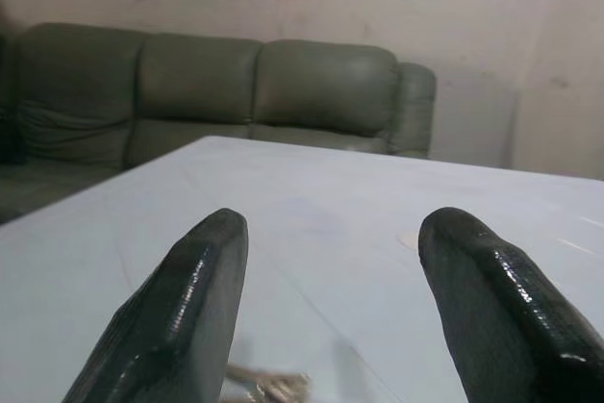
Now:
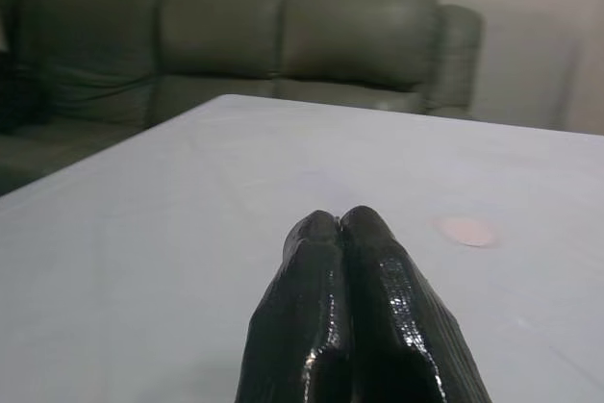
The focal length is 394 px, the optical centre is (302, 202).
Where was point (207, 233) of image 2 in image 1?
hidden
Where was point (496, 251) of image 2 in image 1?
hidden
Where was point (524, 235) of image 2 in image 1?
hidden
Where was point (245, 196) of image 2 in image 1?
hidden
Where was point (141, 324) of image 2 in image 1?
hidden
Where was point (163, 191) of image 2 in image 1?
[169, 212]
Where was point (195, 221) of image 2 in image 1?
hidden
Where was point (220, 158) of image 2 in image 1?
[214, 187]
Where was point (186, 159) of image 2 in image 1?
[183, 187]
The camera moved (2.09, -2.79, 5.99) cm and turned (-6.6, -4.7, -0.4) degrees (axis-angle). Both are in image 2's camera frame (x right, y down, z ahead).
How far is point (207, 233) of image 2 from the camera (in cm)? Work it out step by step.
Same point in image 1: hidden, so can't triangulate
Depth by eye ≈ 28.6 cm
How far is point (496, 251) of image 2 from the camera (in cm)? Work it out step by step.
Same point in image 1: hidden, so can't triangulate
Depth by eye ≈ 28.5 cm
